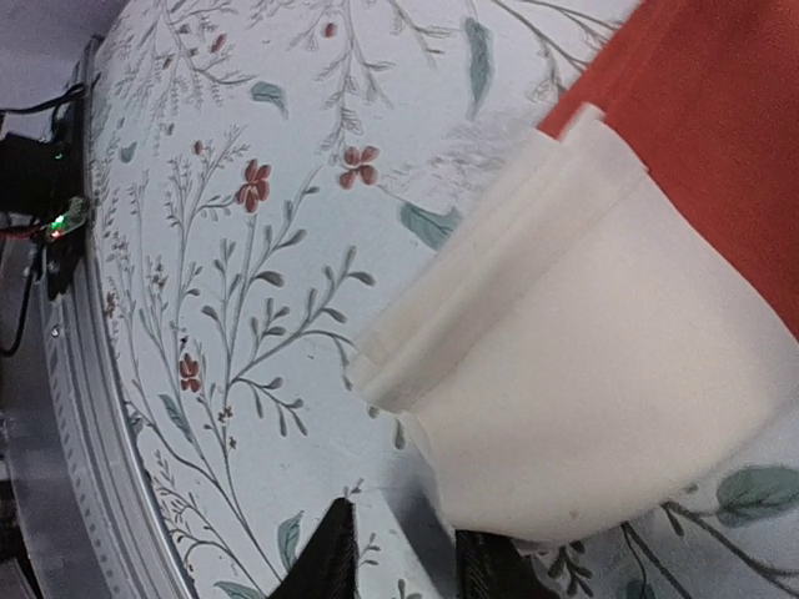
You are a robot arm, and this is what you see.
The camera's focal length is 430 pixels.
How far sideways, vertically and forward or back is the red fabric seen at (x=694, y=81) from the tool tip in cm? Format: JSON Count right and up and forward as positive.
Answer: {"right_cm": 5.8, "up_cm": 9.9, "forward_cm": 1.4}
